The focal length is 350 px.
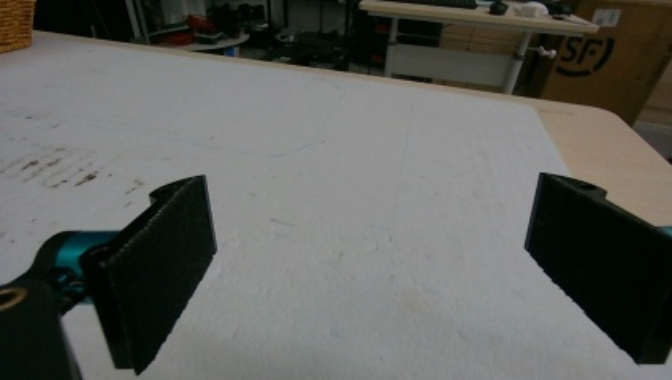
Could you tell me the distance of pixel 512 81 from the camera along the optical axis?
5.183ft

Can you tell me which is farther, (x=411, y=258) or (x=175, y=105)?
(x=175, y=105)

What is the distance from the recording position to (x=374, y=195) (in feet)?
0.710

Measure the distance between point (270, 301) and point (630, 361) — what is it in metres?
0.148

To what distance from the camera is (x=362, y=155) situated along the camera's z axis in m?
0.256

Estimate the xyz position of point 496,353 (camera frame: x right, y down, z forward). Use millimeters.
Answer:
(64, 65, 135)

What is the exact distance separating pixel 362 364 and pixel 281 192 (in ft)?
0.378

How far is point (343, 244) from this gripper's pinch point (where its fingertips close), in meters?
0.071

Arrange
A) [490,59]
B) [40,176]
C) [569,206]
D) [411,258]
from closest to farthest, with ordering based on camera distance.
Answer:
[569,206], [411,258], [40,176], [490,59]

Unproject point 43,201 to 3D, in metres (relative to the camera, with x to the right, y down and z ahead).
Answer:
(-0.165, 0.007, 0.194)

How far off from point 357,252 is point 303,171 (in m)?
0.080

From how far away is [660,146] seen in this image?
1.844 m

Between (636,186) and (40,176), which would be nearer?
(40,176)

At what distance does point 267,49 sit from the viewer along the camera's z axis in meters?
3.079

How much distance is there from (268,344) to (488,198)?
163 millimetres

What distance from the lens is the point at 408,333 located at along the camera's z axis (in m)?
0.141

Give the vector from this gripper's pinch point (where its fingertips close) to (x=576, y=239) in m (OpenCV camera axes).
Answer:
(0.048, 0.006, -0.031)

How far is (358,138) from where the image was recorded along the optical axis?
280mm

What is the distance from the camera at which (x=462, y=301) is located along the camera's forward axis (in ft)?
0.508

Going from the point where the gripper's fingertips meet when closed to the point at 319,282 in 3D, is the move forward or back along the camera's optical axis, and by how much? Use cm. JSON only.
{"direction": "forward", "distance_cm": 4.6}

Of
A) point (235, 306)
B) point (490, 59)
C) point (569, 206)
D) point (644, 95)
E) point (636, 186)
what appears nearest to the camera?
point (569, 206)

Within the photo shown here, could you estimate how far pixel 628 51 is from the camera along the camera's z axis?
168.4 centimetres

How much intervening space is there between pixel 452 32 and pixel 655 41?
3.126 ft

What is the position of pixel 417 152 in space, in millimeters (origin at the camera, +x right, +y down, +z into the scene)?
(63, -28, 266)

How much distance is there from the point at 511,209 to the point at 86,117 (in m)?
0.331

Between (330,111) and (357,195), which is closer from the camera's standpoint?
(357,195)

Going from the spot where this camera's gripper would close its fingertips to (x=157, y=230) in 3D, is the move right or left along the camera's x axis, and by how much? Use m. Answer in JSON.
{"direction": "left", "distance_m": 0.044}
